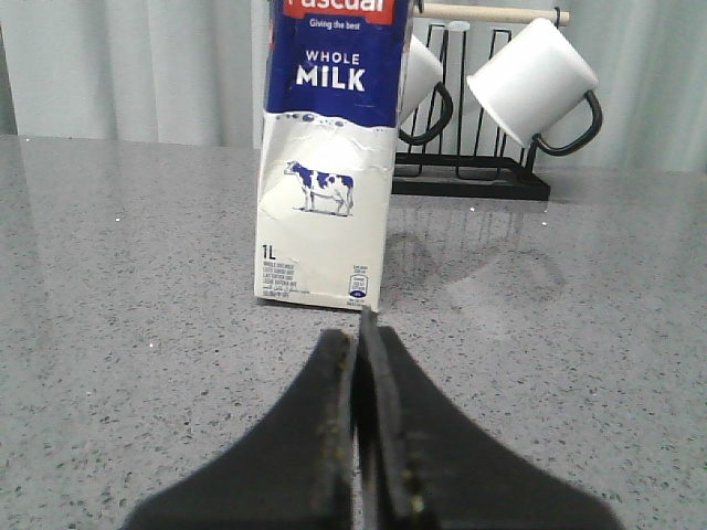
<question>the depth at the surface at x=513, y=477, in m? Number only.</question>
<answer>0.060</answer>
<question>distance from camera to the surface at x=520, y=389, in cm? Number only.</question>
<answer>26.5</answer>
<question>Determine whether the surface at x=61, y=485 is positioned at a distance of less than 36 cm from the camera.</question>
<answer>Yes</answer>
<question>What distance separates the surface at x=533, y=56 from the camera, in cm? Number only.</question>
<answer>48.6</answer>
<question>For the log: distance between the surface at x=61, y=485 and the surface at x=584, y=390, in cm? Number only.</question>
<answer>22.9</answer>
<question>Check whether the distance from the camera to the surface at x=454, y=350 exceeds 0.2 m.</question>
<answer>Yes</answer>
